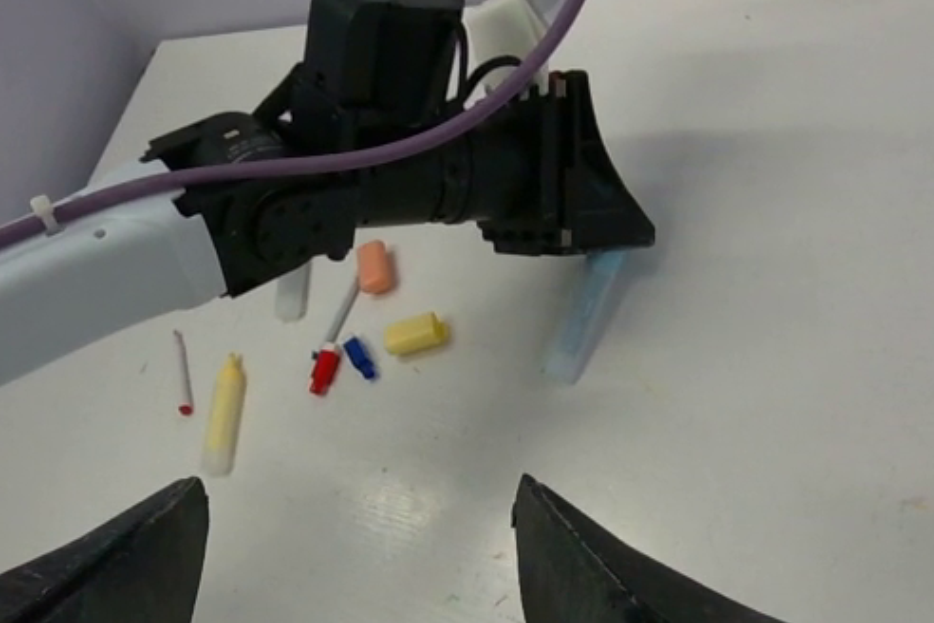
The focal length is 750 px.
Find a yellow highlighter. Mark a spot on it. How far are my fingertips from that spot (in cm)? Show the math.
Where the fingertips would meet: pixel (356, 499), depth: about 14.9 cm
Yellow highlighter: pixel (230, 382), depth: about 61.4 cm
Ahead = object depth - fingertip depth = 61.4 - 14.9 = 46.5 cm
Right of the fingertips: about -12.0 cm
Down from the fingertips: about -3.8 cm
Total distance = sqrt(ahead^2 + right^2 + down^2) = sqrt(46.5^2 + (-12.0)^2 + (-3.8)^2) = 48.2 cm
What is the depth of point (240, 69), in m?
0.781
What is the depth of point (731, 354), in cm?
44.1
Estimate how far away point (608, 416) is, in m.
0.462
